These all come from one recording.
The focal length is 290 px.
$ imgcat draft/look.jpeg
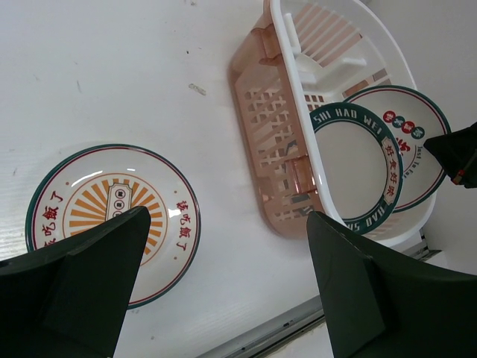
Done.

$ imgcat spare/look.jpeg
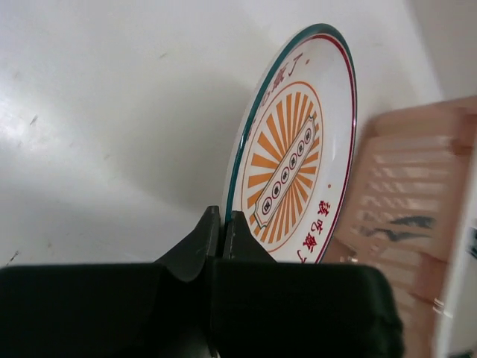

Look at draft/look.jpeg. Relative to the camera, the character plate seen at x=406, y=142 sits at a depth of 428 millimeters.
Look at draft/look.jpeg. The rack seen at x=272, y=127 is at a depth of 412 millimeters.
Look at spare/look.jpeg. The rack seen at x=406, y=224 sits 340 millimeters from the camera.
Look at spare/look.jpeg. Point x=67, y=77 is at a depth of 204 millimeters.
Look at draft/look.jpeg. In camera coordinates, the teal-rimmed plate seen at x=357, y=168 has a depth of 414 millimeters.
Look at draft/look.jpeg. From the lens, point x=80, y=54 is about 385 millimeters away.
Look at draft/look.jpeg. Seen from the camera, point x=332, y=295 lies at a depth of 109 millimeters.
